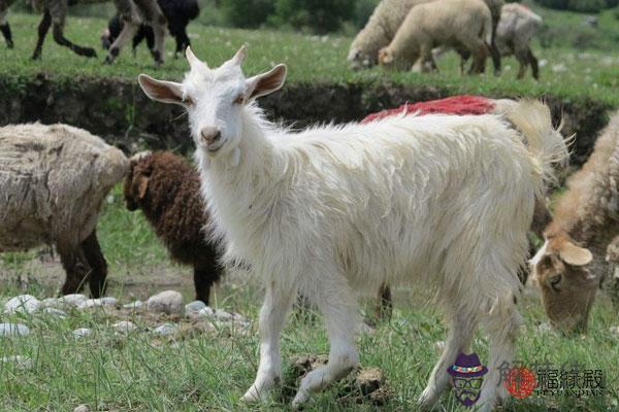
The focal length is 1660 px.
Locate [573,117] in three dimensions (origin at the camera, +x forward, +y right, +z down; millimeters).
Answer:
(18056, 2866, -959)

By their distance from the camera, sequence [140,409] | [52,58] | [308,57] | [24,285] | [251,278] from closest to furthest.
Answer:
[140,409] < [251,278] < [24,285] < [52,58] < [308,57]

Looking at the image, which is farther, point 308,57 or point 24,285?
point 308,57

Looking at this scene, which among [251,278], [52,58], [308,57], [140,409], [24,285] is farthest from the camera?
[308,57]

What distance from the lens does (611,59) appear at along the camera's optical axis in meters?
29.6

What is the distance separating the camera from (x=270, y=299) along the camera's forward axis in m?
7.54

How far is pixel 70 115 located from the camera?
1658cm

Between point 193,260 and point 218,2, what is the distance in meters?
35.0

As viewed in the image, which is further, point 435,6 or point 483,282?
point 435,6

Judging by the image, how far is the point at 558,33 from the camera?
43993mm

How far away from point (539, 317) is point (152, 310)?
9.16 feet

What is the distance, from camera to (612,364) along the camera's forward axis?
27.7 feet

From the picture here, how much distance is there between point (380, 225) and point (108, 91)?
31.8 feet

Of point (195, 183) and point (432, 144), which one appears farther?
point (195, 183)

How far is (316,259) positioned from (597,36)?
1499 inches

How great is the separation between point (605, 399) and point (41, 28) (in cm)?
1260

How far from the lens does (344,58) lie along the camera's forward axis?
969 inches

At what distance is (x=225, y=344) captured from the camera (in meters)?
8.63

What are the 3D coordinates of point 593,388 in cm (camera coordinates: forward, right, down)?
(777, 133, 86)

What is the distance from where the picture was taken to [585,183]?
36.0 ft

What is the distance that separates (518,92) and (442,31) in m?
4.75

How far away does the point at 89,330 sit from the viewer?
9.01 metres

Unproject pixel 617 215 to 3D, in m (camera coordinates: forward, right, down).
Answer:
(10.71, 1.99, 0.06)
